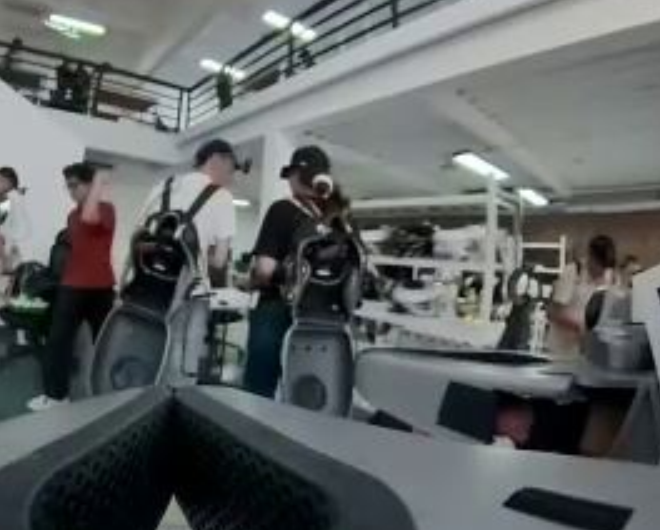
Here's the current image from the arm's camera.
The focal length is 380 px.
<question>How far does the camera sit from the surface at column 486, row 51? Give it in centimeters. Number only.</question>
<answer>240.1</answer>
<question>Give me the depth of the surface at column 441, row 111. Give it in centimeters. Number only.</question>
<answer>311.4</answer>
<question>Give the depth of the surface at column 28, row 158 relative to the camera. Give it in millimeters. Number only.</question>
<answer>2472</answer>
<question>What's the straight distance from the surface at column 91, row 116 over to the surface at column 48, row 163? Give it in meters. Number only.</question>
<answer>1.727</answer>
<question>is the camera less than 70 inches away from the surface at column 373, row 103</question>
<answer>no</answer>
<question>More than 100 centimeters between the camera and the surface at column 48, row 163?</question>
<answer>yes</answer>
